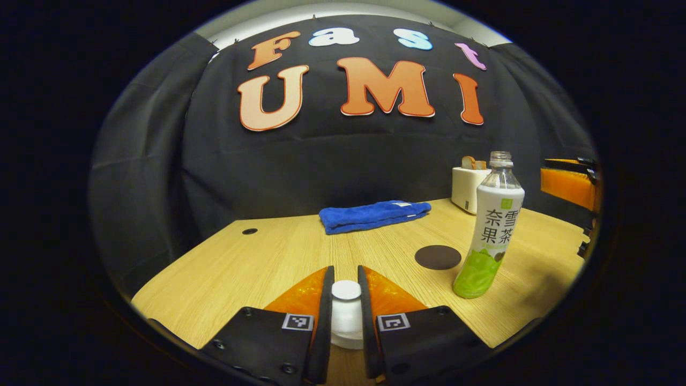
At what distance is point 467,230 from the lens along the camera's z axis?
1.193 ft

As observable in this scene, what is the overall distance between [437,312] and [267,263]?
1.228 feet

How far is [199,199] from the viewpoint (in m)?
0.606

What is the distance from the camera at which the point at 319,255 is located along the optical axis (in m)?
0.381

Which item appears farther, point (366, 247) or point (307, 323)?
point (366, 247)

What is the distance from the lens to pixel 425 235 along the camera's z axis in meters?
0.402

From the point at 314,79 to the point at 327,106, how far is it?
15.7 centimetres

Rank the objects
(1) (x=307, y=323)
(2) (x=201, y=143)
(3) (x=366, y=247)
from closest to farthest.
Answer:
(1) (x=307, y=323), (3) (x=366, y=247), (2) (x=201, y=143)

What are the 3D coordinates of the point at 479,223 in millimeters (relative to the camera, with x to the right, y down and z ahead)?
(153, 36, 145)

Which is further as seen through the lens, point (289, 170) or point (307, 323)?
point (289, 170)

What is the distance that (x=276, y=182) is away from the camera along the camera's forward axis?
0.642 metres

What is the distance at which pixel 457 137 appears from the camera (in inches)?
20.77

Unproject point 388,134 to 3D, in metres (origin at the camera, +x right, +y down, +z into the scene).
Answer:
(0.173, -0.260, 0.597)

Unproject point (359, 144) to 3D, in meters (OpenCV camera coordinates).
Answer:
(0.063, -0.215, 0.611)

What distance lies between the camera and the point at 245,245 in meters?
0.434

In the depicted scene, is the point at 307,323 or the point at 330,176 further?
the point at 330,176

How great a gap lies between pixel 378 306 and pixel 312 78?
0.764m

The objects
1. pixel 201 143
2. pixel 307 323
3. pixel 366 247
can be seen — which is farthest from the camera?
pixel 201 143

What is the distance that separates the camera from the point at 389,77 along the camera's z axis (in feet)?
1.678

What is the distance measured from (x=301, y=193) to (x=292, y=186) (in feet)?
0.153

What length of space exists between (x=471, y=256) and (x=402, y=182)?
522mm

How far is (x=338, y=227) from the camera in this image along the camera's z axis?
0.514 metres

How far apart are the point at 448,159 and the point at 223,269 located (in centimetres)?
82.7
